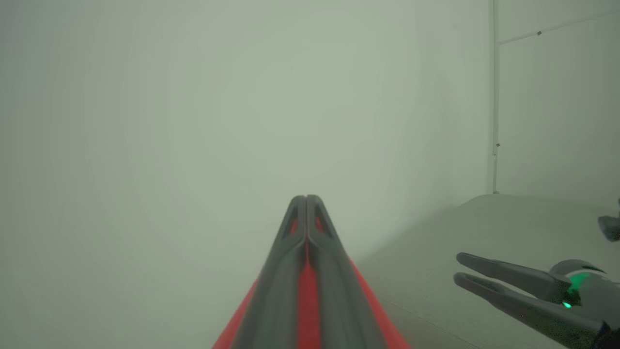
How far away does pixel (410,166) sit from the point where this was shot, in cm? 89.4 centimeters.
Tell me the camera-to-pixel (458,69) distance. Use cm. 99.7 centimeters.
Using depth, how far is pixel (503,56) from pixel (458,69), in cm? 24.3 centimeters.
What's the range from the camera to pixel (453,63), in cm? 96.7 centimeters.
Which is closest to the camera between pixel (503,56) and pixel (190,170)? Pixel (190,170).
